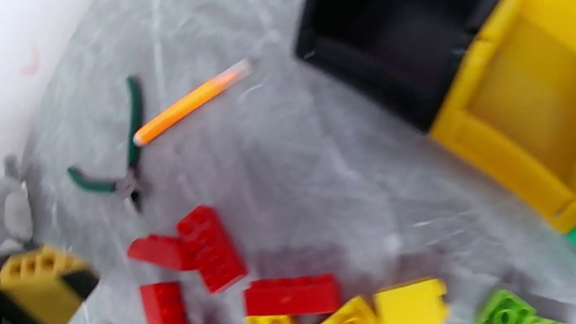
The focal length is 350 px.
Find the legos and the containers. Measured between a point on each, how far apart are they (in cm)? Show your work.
Legos: at (293, 294), depth: about 21.6 cm
Containers: at (501, 163), depth: about 19.9 cm
Gap across the image: about 15.8 cm
Depth gap = 21.6 - 19.9 = 1.7 cm
Straight-line distance = sqrt(gap across the image^2 + depth gap^2) = sqrt(15.8^2 + 1.7^2) = 15.9 cm
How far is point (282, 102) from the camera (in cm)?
27.6
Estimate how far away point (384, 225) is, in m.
0.244
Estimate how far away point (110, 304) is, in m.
0.278
